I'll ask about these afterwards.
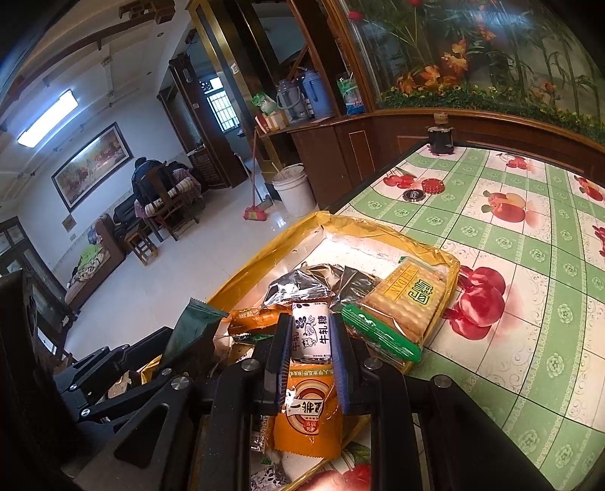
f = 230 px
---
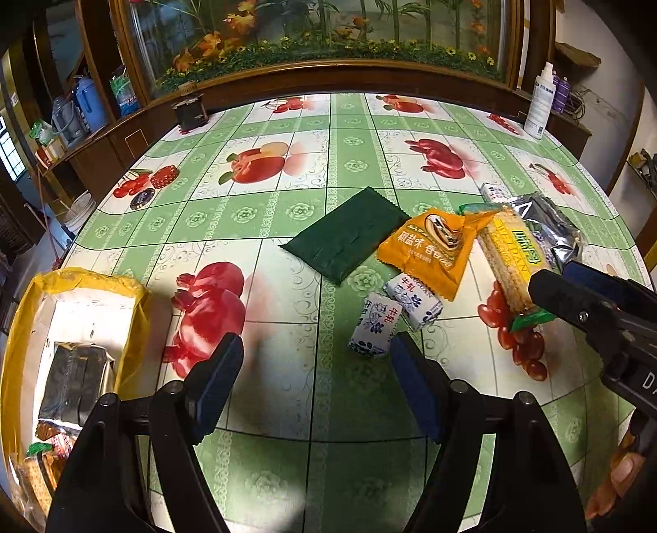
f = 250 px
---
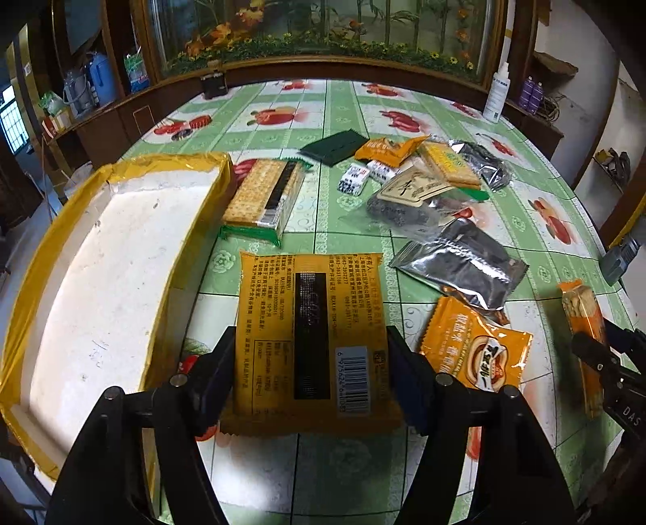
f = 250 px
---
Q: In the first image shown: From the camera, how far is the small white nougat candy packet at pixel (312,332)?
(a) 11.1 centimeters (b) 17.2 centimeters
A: a
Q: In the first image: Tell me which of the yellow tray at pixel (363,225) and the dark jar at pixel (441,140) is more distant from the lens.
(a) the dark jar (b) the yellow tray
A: a
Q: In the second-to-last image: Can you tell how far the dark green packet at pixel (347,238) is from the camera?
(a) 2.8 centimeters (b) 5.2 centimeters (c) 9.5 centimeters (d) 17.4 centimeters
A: d
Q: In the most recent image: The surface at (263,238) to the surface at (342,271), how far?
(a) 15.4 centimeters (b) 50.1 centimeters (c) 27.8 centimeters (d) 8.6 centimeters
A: d
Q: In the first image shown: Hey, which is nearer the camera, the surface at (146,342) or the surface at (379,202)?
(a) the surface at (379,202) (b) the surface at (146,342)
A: b
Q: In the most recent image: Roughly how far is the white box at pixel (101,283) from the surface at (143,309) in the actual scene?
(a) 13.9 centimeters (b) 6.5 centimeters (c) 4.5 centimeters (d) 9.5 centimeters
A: b
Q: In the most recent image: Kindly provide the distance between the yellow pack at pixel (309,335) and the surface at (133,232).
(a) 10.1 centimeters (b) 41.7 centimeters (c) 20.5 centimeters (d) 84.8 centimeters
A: c
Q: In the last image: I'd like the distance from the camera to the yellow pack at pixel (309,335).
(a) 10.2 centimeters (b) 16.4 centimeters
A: a
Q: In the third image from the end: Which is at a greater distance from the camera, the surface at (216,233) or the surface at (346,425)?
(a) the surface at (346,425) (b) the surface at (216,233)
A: b
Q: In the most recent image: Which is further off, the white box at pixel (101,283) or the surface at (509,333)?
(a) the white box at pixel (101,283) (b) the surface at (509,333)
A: a
